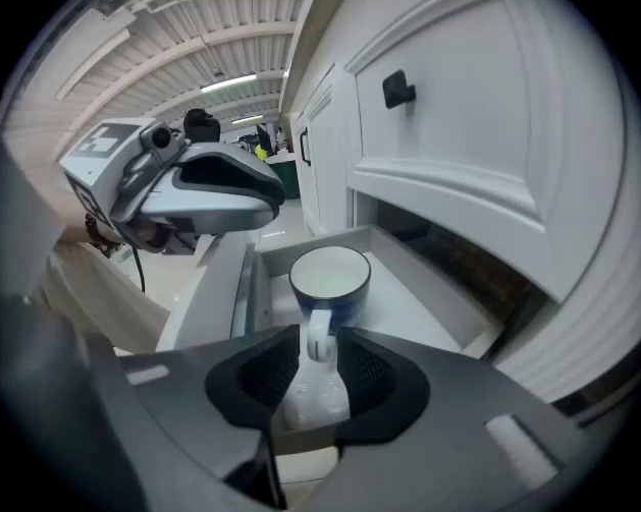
Depth comparison between pixel (264,201) and pixel (351,150): which is farther?
Answer:
pixel (351,150)
What distance separates pixel (208,285) from the camera? Measure in centimetres.
Answer:
approx. 9.9 centimetres
depth from camera for pixel (460,224)
Measure in centimetres.
Answer:
approx. 9.7 centimetres
Pixel (406,201) closer than pixel (283,282)? Reply YES or NO.
Answer:
YES
Work out how far pixel (261,177) is from the camera's viewpoint. Measure in centimetres.
Answer:
approx. 10.5 centimetres
Determine the distance from pixel (406,201) to pixel (261,177). Measure in centimetres.
Answer:
approx. 14.7 centimetres
How far is pixel (351,150) away from pixel (208,285)? Measure in centimetres.
Answer:
approx. 28.5 centimetres
